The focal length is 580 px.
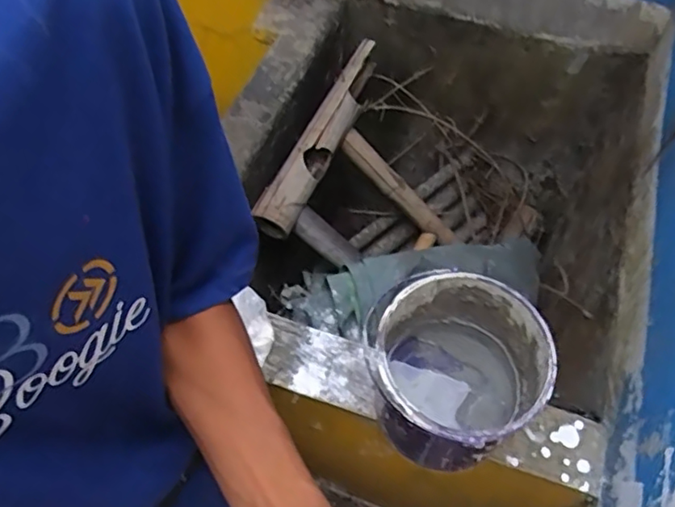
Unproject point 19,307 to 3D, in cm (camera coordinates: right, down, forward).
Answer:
(-13.7, 2.3, 25.1)

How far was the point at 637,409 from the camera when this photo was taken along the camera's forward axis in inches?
27.09

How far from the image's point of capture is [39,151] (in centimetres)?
23.0

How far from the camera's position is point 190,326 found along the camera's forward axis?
41.6 centimetres

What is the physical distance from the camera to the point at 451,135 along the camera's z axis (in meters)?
1.43

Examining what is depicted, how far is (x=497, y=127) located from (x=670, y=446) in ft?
3.28

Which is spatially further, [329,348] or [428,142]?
[428,142]

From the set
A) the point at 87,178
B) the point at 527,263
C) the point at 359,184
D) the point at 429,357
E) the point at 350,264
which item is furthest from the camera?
the point at 359,184

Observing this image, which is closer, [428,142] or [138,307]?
[138,307]

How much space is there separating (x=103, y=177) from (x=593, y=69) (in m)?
1.20

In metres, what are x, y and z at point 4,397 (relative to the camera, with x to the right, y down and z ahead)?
(-0.160, 0.069, 0.278)

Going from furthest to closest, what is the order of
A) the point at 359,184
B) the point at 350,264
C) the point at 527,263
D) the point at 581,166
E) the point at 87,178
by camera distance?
1. the point at 359,184
2. the point at 581,166
3. the point at 527,263
4. the point at 350,264
5. the point at 87,178

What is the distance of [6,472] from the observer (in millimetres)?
306

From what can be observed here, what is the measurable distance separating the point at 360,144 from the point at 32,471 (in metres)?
1.04

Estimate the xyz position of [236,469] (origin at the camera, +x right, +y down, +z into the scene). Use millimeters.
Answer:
(-67, 143, 383)

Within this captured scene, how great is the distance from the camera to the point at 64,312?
277mm

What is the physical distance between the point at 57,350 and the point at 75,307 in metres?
0.03

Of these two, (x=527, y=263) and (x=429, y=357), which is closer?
(x=429, y=357)

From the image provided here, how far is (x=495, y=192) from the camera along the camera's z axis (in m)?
1.63

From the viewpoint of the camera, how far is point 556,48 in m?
1.21

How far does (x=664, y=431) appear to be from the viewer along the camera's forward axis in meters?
0.60

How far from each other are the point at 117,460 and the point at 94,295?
14.9 cm

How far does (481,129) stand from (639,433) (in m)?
0.94
